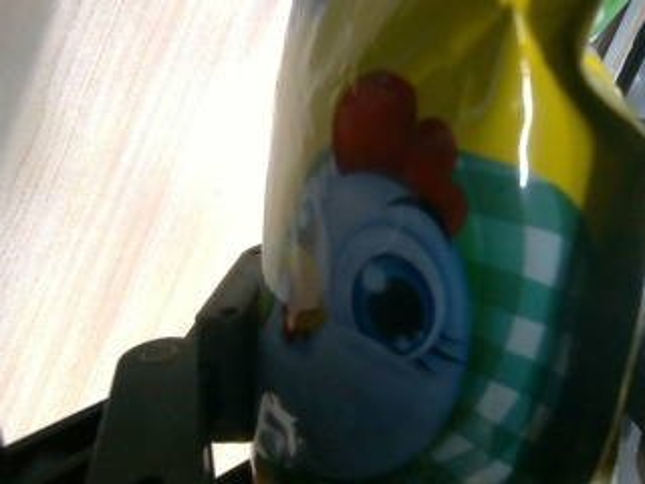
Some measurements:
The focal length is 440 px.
The point at (307, 378) appears at a camera distance of 6.9cm.
Measured point to point, the point at (359, 305) and the bag at (440, 273) are 1.3cm apart.
The Euclidean distance from the point at (442, 378) to the point at (293, 414) measures 2.6cm.
The z-distance from the camera to the bag at (440, 273) is 5.6cm.
